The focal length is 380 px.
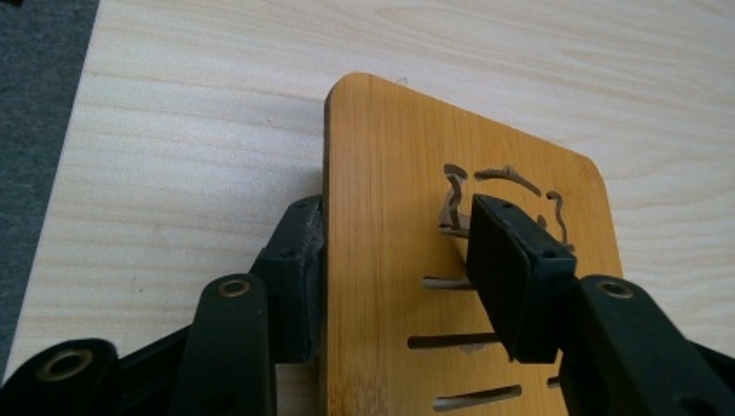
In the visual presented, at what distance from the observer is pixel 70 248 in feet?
0.353

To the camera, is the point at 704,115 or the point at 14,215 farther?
the point at 14,215

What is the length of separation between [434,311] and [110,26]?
141mm

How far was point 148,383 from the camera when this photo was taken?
0.060 metres

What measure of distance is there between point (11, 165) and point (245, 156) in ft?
2.217

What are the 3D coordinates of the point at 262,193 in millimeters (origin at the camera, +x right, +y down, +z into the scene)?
(-36, -5, 128)

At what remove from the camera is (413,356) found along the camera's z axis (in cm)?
8.8

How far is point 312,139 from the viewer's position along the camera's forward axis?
13.9 cm

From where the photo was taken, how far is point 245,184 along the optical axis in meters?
0.127

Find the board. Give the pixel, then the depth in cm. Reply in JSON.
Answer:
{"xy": [390, 148], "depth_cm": 10.0}

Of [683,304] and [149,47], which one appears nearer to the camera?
[149,47]

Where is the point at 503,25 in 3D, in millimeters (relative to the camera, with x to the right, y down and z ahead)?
(67, -91, 185)

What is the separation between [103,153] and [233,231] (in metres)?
0.047

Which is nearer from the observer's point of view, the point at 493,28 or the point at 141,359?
the point at 141,359

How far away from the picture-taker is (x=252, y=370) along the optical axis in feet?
0.167

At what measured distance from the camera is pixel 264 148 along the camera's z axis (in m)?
0.133

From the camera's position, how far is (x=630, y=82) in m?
0.201

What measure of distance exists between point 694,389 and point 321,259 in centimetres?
6.6
